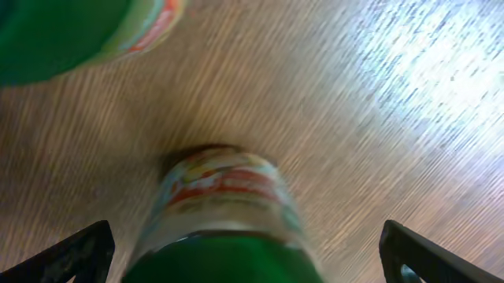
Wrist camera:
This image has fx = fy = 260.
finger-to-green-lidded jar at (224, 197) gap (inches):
0.9
